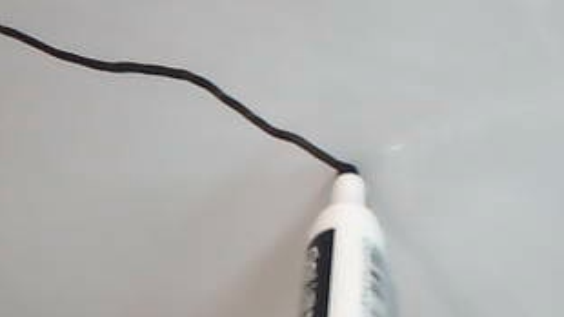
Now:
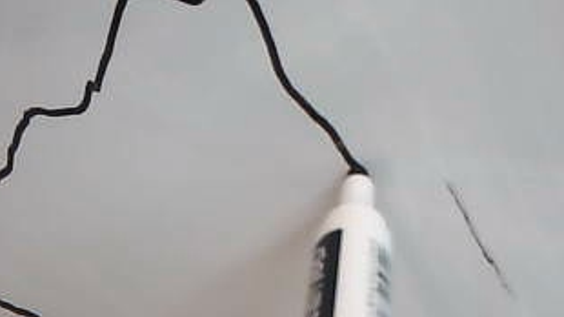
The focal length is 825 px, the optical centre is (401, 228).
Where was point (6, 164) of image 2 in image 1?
out of view
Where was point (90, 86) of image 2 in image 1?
out of view
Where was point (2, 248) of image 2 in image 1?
out of view
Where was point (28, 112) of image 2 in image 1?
out of view
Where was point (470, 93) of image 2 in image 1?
out of view
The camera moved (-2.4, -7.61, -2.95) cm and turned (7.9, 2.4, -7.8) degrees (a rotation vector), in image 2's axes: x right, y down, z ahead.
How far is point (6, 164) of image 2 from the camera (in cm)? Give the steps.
In image 1: out of view, so can't triangulate
Depth by eye ≈ 23.1 cm
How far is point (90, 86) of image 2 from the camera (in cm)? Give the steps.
In image 1: out of view, so can't triangulate
Depth by eye ≈ 20.8 cm
